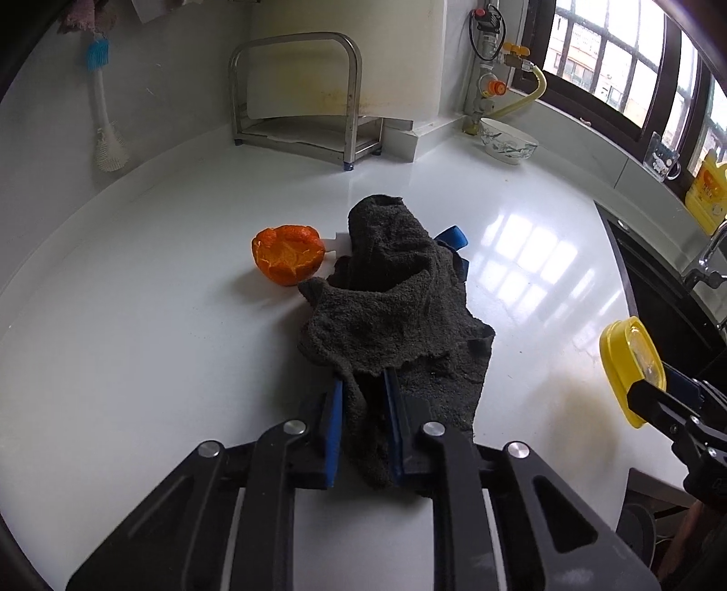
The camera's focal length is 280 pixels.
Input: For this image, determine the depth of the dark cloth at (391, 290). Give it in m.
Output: I'd say 0.129m.
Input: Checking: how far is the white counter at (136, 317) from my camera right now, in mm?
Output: About 153mm.
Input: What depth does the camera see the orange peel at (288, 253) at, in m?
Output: Maybe 0.170m.
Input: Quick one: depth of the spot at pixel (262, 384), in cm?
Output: Looks like 14.0cm.
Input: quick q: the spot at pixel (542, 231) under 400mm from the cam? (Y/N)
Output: Y
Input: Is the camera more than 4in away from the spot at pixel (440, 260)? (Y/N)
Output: Y
